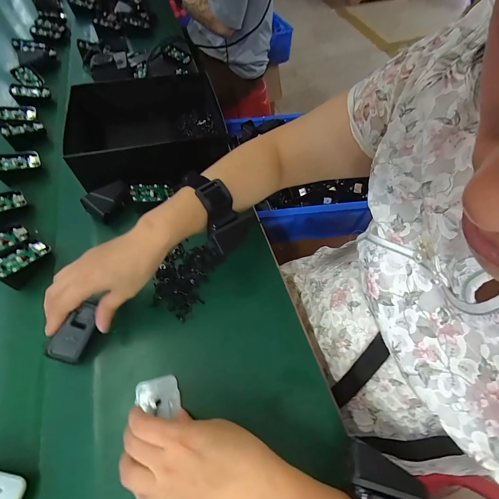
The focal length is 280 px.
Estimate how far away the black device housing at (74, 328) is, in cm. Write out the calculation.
Endpoints: (102, 292), (65, 363)
True size ≈ 8.8 cm
Size in the image = sqrt((102 - 65)^2 + (363 - 292)^2) = 80 px
Depth = focal length * true size / size in the image = 280 * 8.8 / 80 = 30.8 cm
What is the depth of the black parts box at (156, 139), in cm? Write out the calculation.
Endpoints: (63, 138), (225, 127)
True size ≈ 28.0 cm
Size in the image = sqrt((225 - 63)^2 + (138 - 127)^2) = 162 px
Depth = focal length * true size / size in the image = 280 * 28.0 / 162 = 48.4 cm
